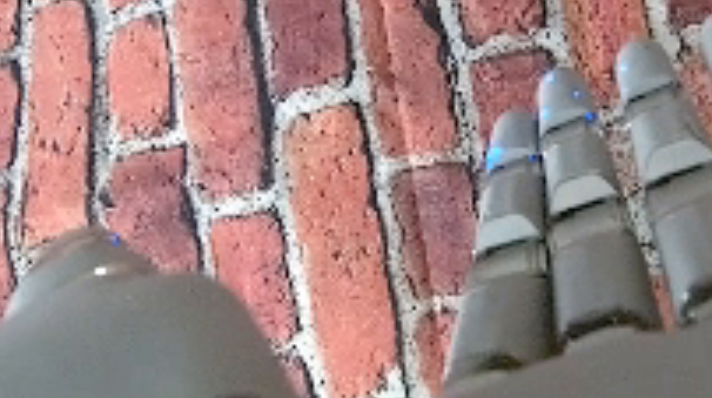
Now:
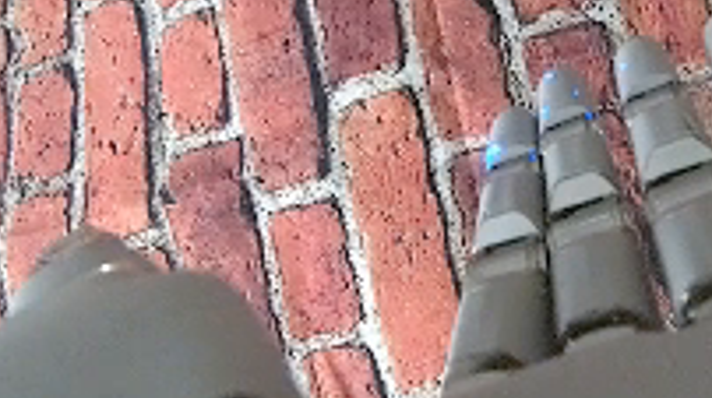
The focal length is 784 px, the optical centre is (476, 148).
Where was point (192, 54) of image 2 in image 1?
[139, 58]
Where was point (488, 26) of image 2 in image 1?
[436, 46]
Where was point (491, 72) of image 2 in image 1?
[438, 91]
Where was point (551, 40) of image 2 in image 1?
[498, 64]
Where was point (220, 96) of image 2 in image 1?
[166, 102]
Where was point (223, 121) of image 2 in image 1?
[168, 126]
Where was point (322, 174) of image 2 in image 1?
[264, 184]
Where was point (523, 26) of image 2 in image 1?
[471, 48]
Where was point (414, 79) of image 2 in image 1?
[360, 94]
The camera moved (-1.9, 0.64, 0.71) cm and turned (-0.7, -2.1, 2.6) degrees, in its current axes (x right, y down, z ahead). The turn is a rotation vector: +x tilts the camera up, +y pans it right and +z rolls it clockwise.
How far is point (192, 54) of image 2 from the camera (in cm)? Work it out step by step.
Same point in image 1: (139, 58)
Lens distortion: small, but non-square pixels can throw off triangulation
Depth by eye ≈ 57.9 cm
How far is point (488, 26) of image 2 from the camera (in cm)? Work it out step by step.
Same point in image 1: (436, 46)
Lens distortion: small, but non-square pixels can throw off triangulation
Depth by eye ≈ 53.7 cm
